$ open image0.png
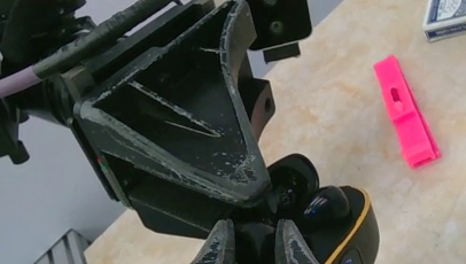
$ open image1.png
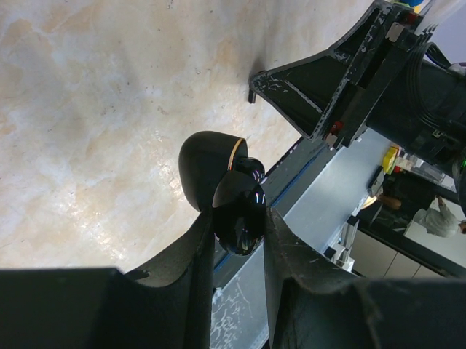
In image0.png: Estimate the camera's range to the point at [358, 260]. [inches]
6.5 inches

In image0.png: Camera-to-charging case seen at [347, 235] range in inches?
6.4 inches

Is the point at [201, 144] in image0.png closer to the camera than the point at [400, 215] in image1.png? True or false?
true

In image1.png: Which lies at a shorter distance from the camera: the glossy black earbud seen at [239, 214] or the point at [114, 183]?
the glossy black earbud seen at [239, 214]

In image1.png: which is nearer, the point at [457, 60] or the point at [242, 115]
the point at [242, 115]

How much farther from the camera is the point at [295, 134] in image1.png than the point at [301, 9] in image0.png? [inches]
4.5 inches

